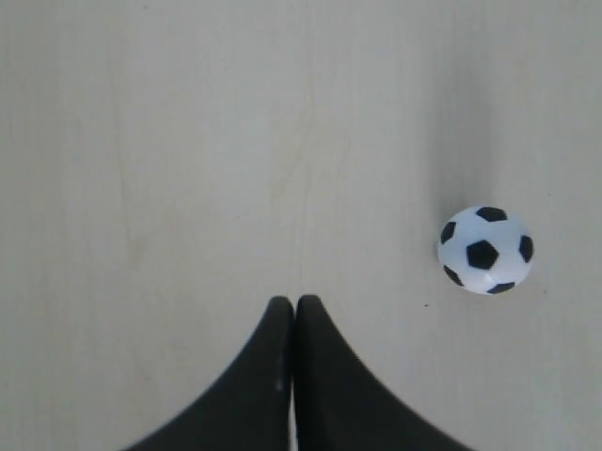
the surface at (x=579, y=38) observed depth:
8 in
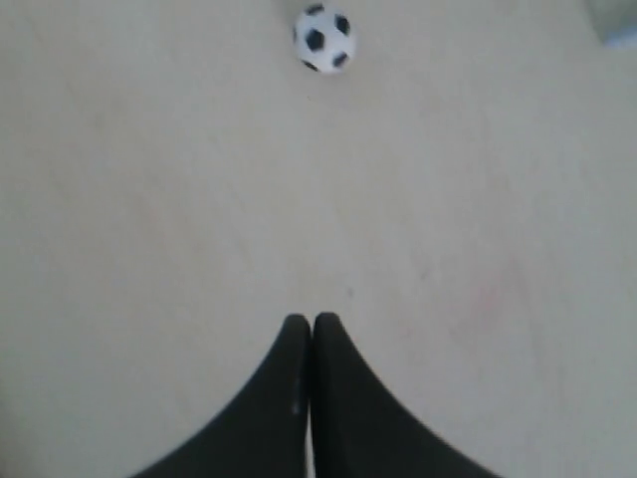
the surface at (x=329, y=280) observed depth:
12 in
